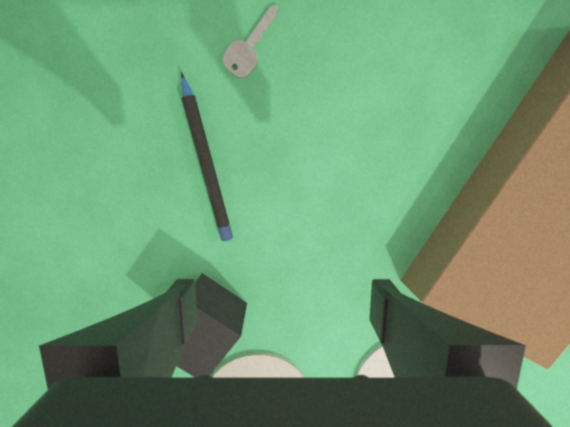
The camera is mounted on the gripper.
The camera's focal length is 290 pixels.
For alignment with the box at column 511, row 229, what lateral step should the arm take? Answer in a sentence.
The side offset from the fingertips to the box at column 511, row 229 works out to 14.4 centimeters to the right.
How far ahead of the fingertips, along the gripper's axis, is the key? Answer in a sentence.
Measured along the approach axis, the fingertips are short of the key by 9.1 centimeters.
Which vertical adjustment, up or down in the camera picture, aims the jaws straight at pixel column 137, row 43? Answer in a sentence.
To face pixel column 137, row 43 head-on, the arm should shift in its camera frame up.
